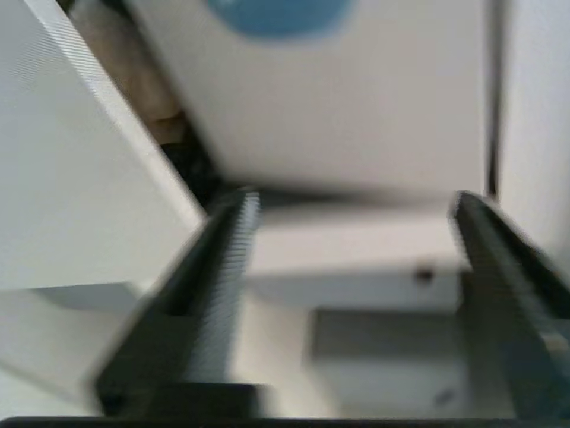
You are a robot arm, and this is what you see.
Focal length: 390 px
Question: please estimate depth for the surface at (332, 347)
Answer: about 74.8 centimetres

Question: How far is the surface at (295, 59) from me, looking through this camera?
Answer: about 16.8 centimetres

Question: Quick one: depth of the surface at (456, 100)?
Answer: about 16.5 centimetres

Question: What's the camera's distance to the surface at (277, 42)?
Answer: about 16.4 centimetres

Question: What distance is the surface at (42, 34) from the camera at?
Answer: about 16.7 centimetres

Question: The surface at (332, 347) from the surface at (456, 100), distance?
Answer: about 66.2 centimetres

